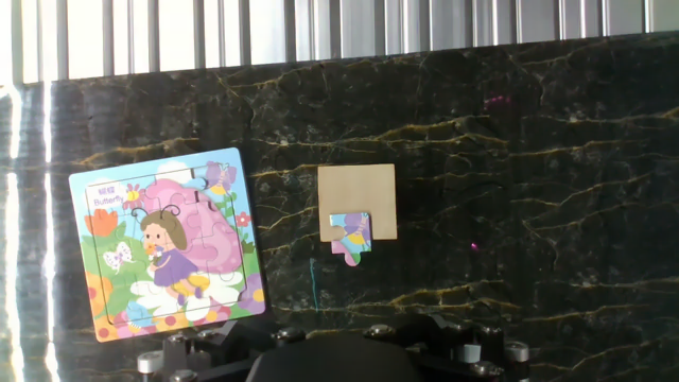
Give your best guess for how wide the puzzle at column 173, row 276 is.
14.7 cm
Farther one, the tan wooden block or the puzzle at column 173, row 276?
the puzzle
